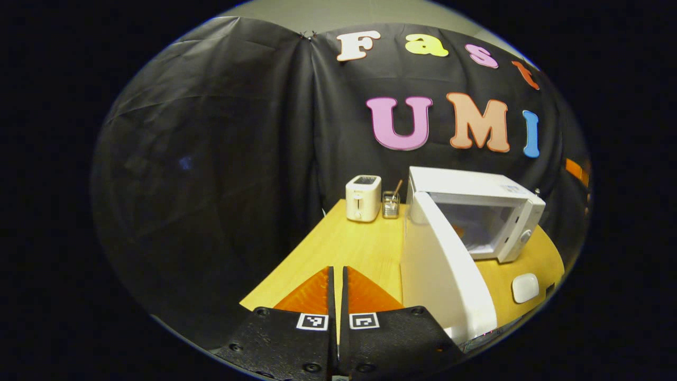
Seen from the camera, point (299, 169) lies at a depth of 829 mm.
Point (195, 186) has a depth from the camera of 385 mm.
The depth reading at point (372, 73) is 622 mm.
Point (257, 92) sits 500 mm from the camera.
